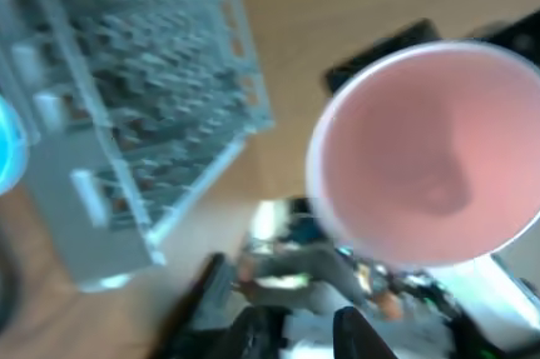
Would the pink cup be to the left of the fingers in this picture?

no

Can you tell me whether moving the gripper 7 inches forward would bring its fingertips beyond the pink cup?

yes

